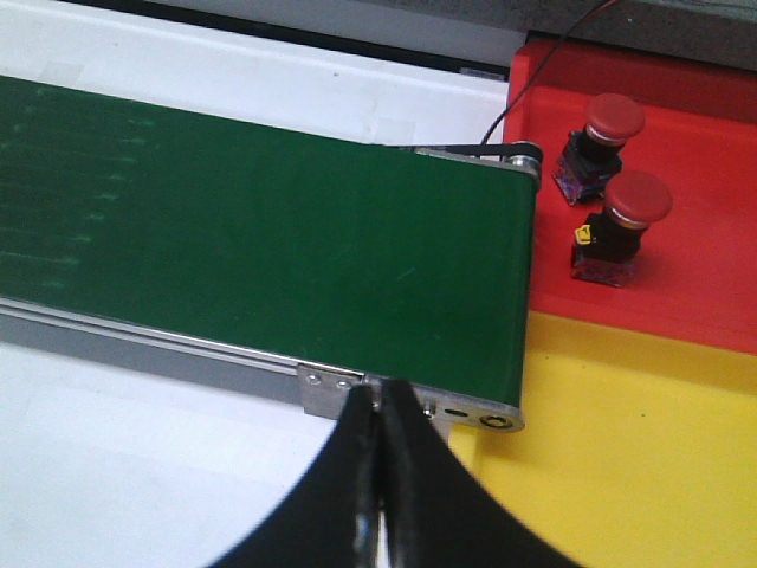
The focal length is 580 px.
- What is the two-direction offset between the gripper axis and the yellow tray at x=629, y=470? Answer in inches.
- Right by 5.5 in, then down by 6.0 in
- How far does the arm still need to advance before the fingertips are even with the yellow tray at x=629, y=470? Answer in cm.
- 17.5 cm
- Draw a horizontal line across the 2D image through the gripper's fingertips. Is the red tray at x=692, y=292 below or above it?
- Above
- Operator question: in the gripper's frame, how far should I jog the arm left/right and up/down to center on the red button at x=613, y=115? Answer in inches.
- Right by 5.8 in, then up by 1.3 in
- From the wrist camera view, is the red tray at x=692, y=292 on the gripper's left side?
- No
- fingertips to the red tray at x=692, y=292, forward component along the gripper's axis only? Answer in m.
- 0.270 m
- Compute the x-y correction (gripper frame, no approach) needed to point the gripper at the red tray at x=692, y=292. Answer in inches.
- Right by 8.3 in, then down by 3.3 in
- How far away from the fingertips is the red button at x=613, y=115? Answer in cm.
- 32.8 cm
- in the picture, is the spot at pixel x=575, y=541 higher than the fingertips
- No
